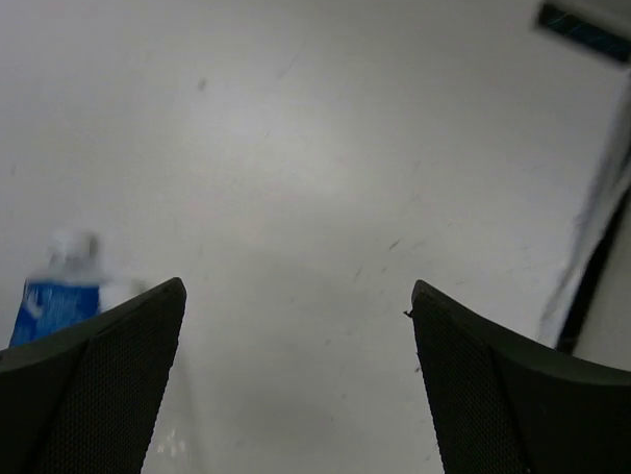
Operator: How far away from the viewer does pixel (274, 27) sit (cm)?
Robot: I'd estimate 38.7 cm.
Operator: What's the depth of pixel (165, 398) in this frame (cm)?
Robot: I'd estimate 37.5 cm.
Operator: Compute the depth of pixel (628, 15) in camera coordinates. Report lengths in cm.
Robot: I'd estimate 41.4 cm.
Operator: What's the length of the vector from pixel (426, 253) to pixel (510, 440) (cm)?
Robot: About 33.4 cm apart.
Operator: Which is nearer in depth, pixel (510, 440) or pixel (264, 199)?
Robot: Going with pixel (510, 440).
